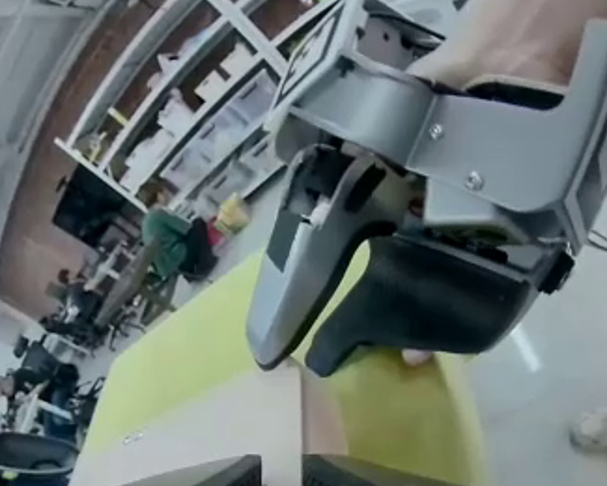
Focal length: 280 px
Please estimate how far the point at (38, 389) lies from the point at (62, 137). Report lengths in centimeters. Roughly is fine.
299 centimeters
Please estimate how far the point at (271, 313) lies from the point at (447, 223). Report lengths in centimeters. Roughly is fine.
9 centimeters
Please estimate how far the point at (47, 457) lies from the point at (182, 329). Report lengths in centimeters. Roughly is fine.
132 centimeters
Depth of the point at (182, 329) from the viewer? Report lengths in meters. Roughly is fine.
0.37 meters
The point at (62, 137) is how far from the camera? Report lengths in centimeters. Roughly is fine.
288 centimeters
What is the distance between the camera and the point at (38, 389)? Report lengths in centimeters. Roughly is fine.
189 centimeters
